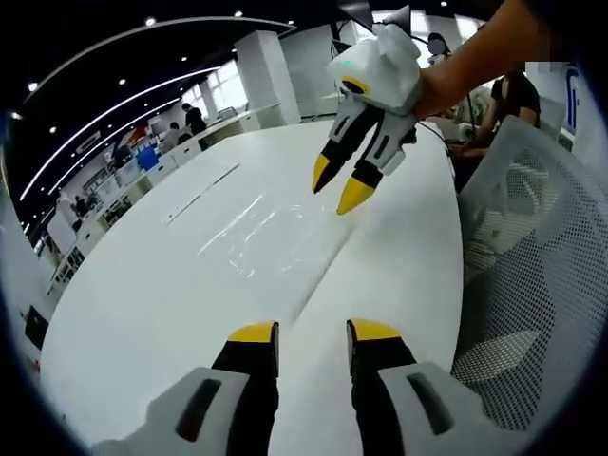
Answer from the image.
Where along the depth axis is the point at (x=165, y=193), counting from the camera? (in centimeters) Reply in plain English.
The point at (x=165, y=193) lies at roughly 64.5 cm from the camera.
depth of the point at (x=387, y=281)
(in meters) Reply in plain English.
In camera coordinates, the point at (x=387, y=281) has a depth of 0.197 m.
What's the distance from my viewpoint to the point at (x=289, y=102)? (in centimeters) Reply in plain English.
The z-distance from the camera to the point at (x=289, y=102) is 347.8 cm.
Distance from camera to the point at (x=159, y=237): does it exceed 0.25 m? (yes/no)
yes
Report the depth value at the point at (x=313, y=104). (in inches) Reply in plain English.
Seen from the camera, the point at (x=313, y=104) lies at a depth of 154.7 in.
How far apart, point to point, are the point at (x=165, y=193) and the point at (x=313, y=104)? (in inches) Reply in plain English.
The straight-line distance between the point at (x=165, y=193) and the point at (x=313, y=104) is 169.2 in.
